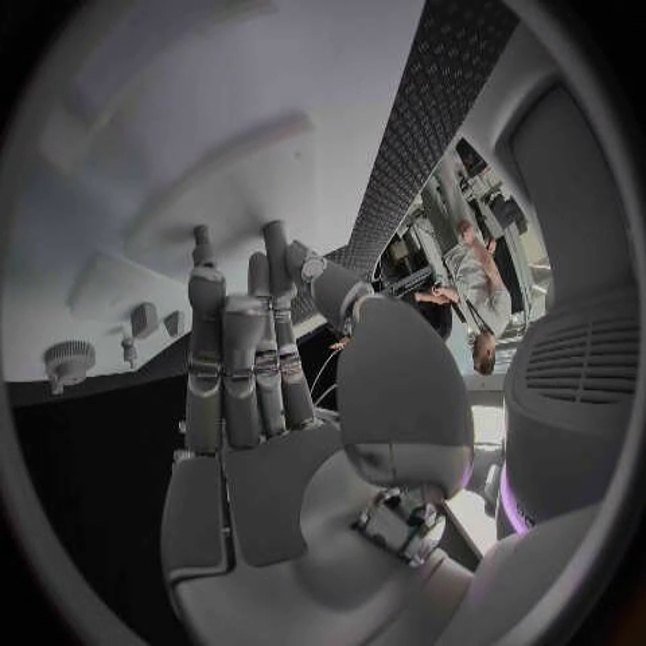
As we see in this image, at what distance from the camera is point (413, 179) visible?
151 mm

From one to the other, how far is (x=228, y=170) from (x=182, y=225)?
0.04m

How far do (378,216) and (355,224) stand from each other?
0.108 ft

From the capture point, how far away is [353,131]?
0.08 m

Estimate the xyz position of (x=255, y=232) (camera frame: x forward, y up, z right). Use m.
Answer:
(0.118, 0.051, -0.045)

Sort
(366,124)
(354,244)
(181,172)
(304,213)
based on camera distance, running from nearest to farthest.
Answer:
(181,172) < (366,124) < (304,213) < (354,244)

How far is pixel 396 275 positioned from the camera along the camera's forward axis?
1.38 m

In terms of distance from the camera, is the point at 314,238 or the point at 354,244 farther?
the point at 354,244

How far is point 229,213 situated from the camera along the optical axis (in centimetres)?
9.0

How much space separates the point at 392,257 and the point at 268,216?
1.38 metres

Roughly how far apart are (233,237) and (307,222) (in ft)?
0.20

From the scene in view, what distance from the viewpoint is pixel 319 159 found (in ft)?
0.29

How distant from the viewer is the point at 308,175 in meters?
0.10

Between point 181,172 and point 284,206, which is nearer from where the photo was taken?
point 181,172

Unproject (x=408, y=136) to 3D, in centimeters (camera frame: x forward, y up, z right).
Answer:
(9.6, 10.8, 6.6)

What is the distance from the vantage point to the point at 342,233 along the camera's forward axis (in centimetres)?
19.2

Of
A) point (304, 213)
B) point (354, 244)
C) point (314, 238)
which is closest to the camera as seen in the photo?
point (304, 213)

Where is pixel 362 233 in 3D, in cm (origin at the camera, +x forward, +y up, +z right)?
(22.6, 9.4, 5.9)

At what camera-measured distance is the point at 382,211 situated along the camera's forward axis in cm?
19.3

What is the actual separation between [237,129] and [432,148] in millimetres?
158

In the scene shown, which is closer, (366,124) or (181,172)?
(181,172)

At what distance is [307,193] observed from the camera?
110mm

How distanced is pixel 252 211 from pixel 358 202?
97 millimetres
